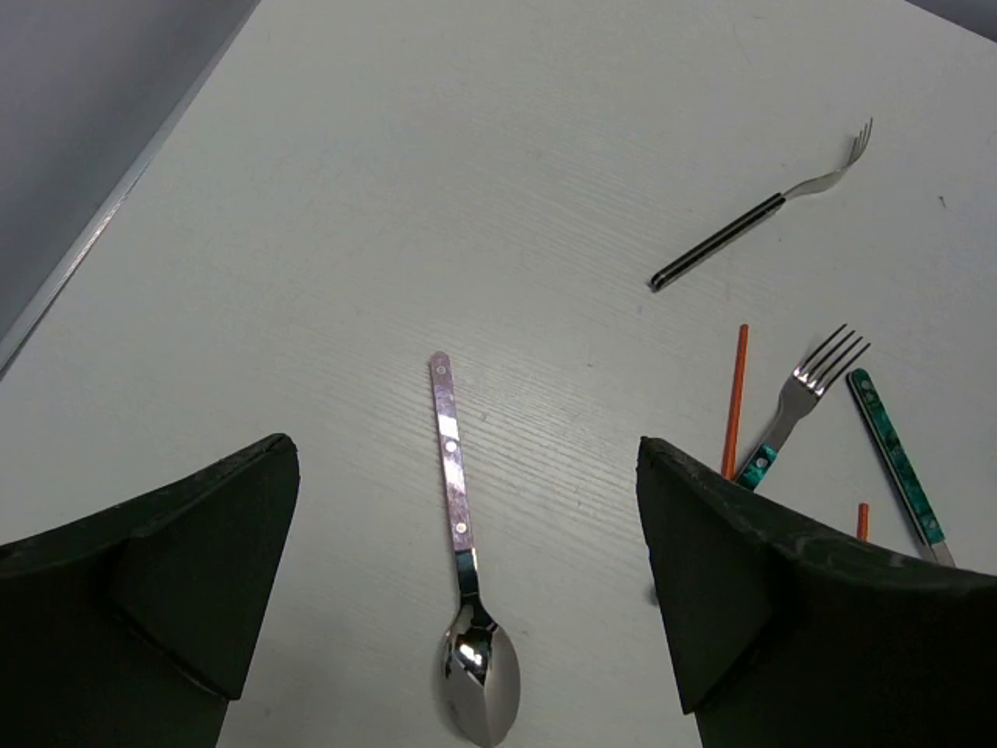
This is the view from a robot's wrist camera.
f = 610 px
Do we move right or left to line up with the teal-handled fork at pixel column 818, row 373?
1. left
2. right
2
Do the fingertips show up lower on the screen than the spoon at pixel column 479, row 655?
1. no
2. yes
1
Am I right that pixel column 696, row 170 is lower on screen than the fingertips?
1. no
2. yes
1
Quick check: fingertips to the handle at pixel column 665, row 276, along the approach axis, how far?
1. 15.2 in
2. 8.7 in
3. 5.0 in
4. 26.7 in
2
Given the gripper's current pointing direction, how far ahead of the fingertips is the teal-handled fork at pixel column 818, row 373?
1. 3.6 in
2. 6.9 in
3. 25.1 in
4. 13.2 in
2
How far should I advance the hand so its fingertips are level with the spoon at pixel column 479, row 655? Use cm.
0.6 cm.
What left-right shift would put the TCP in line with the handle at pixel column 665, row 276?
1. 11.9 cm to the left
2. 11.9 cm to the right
2
